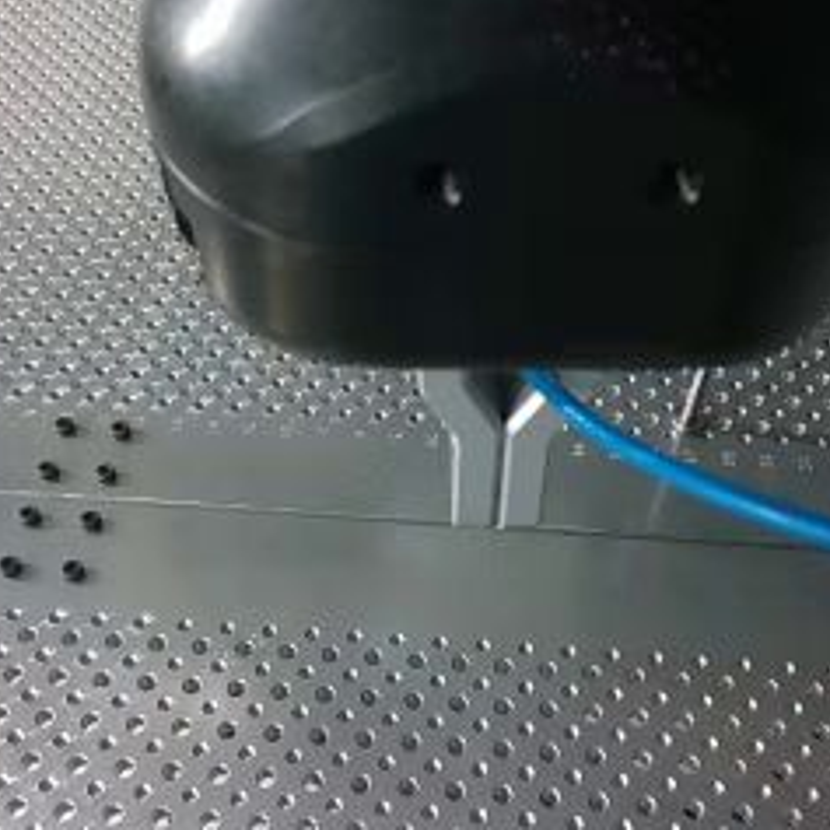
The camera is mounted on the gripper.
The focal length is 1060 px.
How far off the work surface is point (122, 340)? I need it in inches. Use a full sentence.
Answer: Measured up from the work surface, point (122, 340) is at 0.0 inches.
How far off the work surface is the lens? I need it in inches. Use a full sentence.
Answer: The lens's height over the work surface is 17.1 inches.
